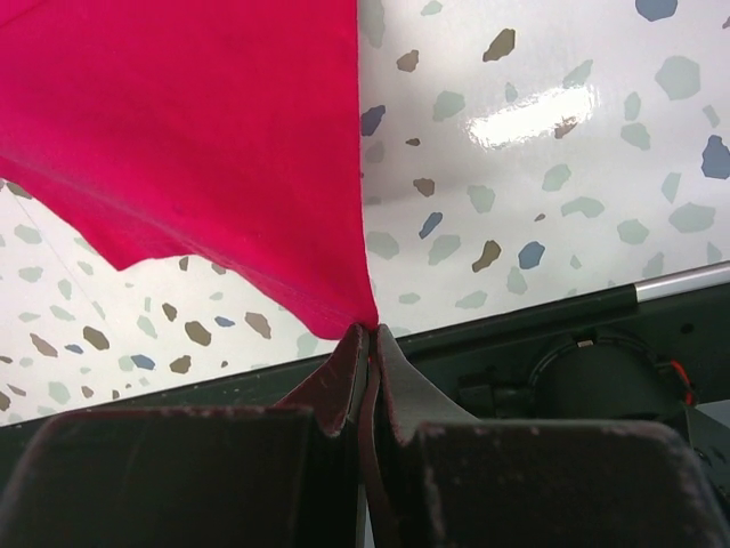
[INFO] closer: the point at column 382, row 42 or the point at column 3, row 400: the point at column 382, row 42
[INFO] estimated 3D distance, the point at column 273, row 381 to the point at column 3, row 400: 20.9 centimeters
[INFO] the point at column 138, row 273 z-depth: 25.7 centimeters
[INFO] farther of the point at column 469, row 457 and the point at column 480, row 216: the point at column 480, row 216
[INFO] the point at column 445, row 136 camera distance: 20.5 centimeters
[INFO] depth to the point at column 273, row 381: 28.3 centimeters
